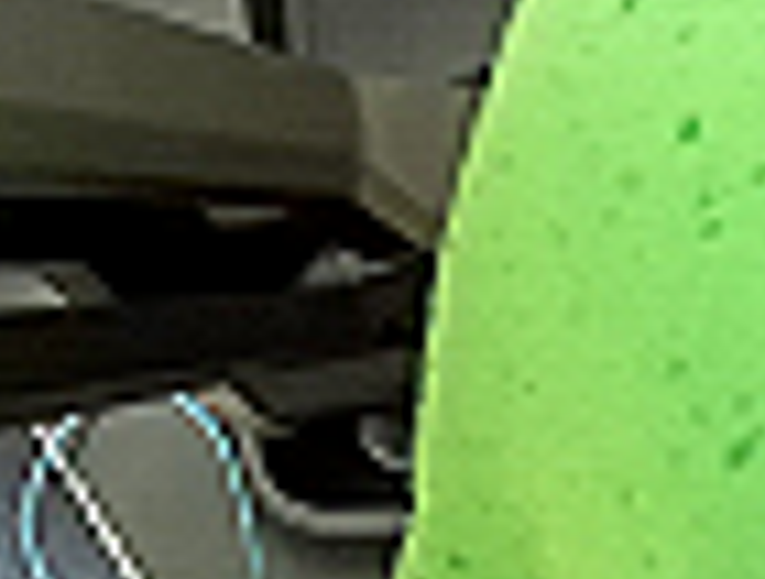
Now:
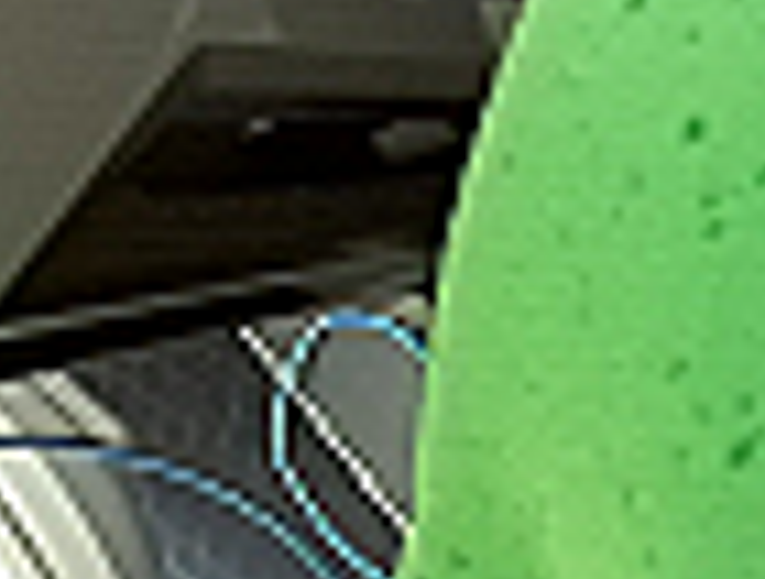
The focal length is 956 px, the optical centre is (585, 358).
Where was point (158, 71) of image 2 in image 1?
out of view
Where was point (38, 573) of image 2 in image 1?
out of view
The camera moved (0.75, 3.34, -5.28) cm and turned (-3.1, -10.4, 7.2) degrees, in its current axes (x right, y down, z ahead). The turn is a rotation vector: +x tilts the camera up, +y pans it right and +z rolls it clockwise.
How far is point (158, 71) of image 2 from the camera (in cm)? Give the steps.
In image 1: out of view, so can't triangulate
Depth ~ 19.9 cm
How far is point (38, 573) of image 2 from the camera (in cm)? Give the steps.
In image 1: out of view, so can't triangulate
Depth ~ 61.4 cm
